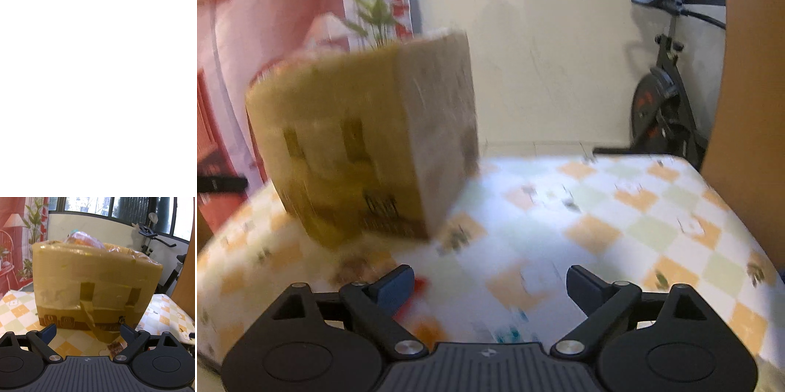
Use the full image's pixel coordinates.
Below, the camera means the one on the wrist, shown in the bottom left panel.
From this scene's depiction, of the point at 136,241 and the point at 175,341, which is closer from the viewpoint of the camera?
the point at 175,341

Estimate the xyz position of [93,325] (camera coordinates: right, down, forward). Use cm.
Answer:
(-0.9, 6.6, 23.4)

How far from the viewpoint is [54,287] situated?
216mm

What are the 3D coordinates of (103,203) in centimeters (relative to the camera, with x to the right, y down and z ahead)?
(12.9, -135.5, 126.3)

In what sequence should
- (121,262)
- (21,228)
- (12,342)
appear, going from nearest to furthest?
(12,342), (121,262), (21,228)

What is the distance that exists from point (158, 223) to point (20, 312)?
2.096m

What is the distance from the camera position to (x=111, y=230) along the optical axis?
55.39 inches

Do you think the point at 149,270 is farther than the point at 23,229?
No

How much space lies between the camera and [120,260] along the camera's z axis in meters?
0.203

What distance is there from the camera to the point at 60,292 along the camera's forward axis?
22.3cm

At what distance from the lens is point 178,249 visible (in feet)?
3.306

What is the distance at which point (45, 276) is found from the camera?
0.201 m

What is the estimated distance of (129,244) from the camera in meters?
1.581

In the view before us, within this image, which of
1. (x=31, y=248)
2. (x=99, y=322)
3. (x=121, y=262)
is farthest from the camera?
(x=31, y=248)

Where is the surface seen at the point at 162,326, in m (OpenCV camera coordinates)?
(0.259, 0.120, 0.375)

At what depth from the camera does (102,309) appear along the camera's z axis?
0.260 m

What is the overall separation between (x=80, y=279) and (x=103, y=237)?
145.4 cm

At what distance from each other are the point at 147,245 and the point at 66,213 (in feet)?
3.805

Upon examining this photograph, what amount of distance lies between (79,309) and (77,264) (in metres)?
0.104

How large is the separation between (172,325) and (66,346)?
16.61 inches

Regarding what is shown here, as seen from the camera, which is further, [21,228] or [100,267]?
[21,228]

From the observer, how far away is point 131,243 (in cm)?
158.0

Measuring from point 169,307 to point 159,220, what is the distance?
169.2 cm
